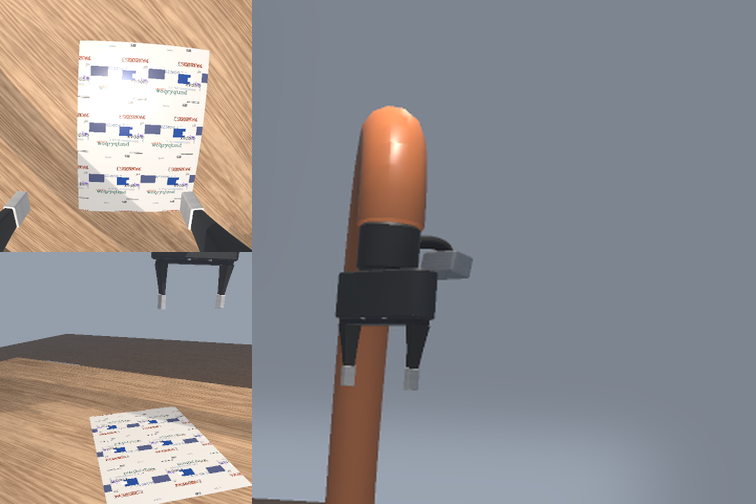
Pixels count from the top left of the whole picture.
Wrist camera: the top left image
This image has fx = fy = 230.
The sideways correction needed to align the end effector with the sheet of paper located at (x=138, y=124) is 4.2 cm right.
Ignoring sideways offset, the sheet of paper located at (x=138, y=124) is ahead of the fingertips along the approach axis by 24.6 cm.
